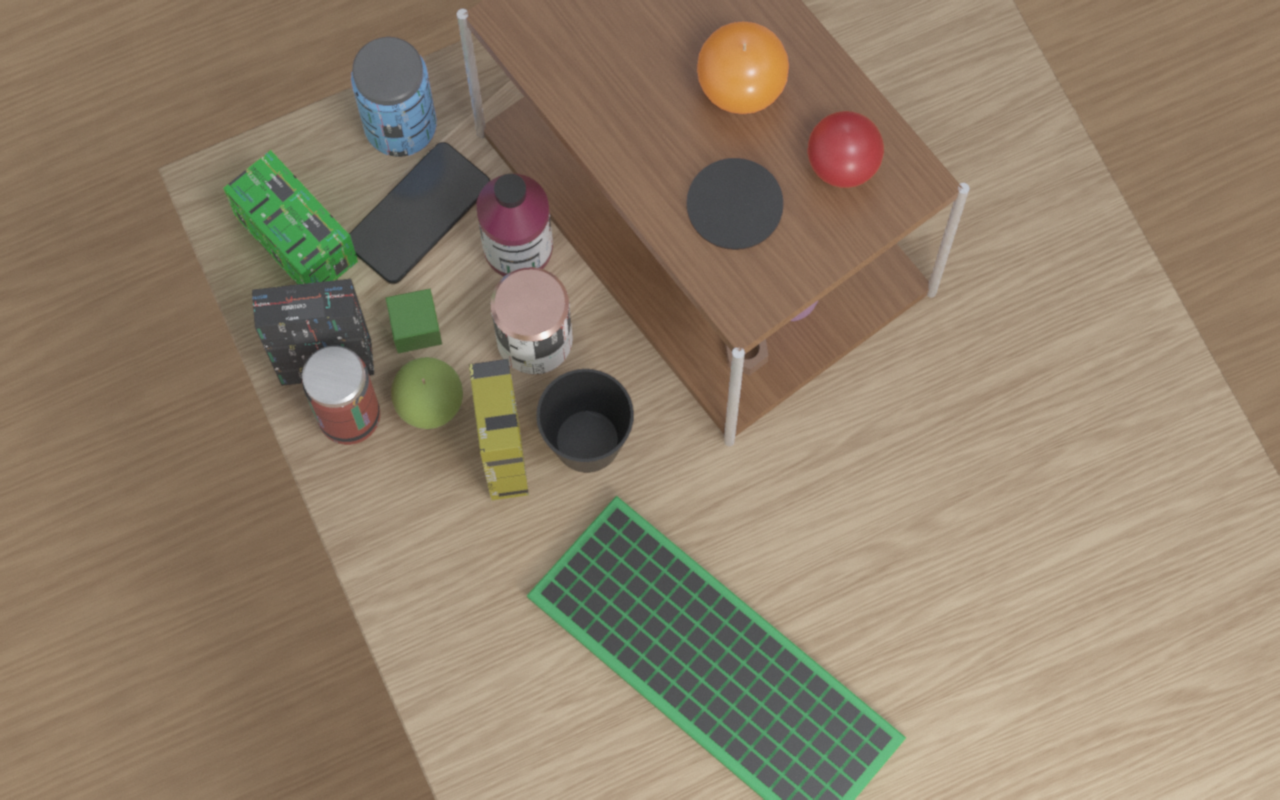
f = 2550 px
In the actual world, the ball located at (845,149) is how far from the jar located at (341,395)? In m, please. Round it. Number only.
0.5
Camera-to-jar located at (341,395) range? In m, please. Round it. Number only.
2.3
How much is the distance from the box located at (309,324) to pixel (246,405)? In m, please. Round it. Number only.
0.9
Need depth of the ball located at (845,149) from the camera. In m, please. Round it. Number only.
2.2
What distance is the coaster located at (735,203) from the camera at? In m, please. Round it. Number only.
2.2
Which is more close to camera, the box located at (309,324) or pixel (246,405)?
box located at (309,324)
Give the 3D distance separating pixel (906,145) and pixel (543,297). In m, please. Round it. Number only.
0.4
